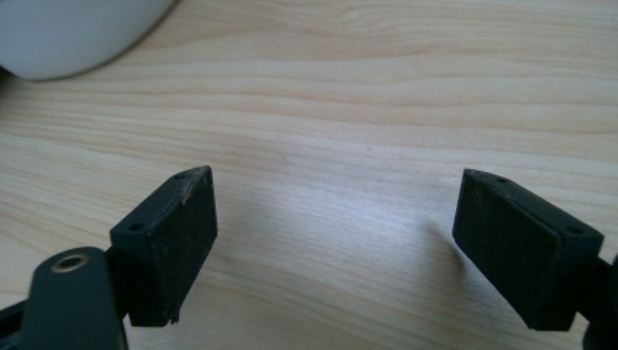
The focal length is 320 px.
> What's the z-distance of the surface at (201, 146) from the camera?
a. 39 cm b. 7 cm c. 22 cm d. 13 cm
d.
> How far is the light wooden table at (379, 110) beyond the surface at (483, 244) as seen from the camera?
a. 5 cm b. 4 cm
a.
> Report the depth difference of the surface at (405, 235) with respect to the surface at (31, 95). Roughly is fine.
-4 cm.
